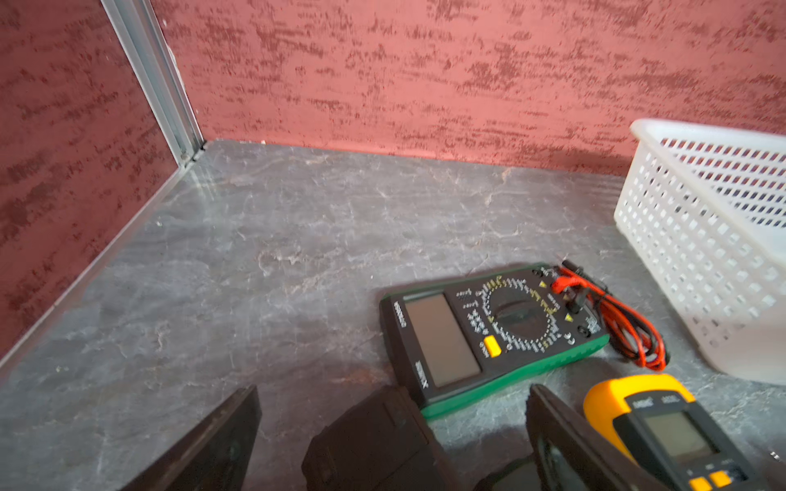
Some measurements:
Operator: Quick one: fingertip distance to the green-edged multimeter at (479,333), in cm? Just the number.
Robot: 12.6
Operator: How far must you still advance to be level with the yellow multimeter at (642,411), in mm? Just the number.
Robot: 43
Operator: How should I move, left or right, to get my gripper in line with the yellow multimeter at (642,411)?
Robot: right
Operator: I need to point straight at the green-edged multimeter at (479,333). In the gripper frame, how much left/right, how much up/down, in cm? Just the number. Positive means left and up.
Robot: [-6.5, -5.9]
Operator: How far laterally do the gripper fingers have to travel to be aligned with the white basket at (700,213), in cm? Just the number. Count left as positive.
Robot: -25.1
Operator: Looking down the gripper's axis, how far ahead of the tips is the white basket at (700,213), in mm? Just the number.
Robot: 147
